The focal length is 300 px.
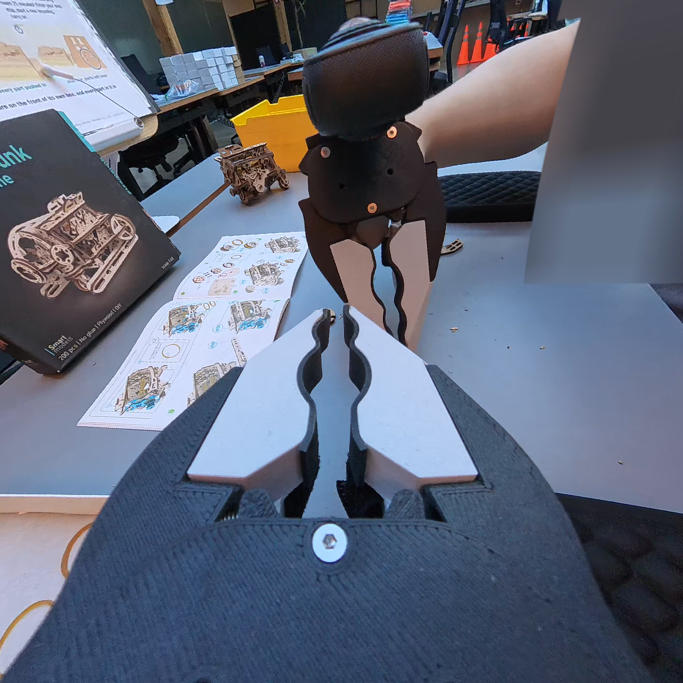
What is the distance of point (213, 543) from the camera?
0.051 meters

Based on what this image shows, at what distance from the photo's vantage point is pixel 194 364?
0.866ft

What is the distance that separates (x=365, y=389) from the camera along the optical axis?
0.088m

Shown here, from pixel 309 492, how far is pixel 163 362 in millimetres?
185

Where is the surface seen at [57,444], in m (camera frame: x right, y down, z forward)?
(-0.217, 0.079, 0.225)

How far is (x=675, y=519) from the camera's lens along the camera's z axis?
5.40 inches

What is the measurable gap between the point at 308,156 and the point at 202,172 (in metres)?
0.682

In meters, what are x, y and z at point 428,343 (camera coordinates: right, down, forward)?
(0.073, 0.002, 0.251)

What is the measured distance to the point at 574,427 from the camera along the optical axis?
7.43 inches

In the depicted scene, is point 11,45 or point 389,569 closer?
point 389,569

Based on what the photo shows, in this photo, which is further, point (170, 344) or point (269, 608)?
point (170, 344)

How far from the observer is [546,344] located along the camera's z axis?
0.775 feet

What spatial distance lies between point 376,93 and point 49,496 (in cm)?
24.9

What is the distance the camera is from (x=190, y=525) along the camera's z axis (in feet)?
0.186

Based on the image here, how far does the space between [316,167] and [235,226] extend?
0.331 meters

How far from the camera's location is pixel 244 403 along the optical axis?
8.3 centimetres

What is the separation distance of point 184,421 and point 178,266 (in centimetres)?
38.3

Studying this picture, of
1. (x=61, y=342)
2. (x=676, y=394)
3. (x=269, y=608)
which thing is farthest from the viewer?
(x=61, y=342)

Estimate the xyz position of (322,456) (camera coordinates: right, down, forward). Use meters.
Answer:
(-0.013, 0.075, 0.196)

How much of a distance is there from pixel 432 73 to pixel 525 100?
5.306 ft

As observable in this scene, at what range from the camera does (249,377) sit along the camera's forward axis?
91 millimetres

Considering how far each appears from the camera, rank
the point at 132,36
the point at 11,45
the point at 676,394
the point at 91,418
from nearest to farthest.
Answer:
the point at 676,394, the point at 91,418, the point at 11,45, the point at 132,36

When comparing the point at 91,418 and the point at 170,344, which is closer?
the point at 91,418
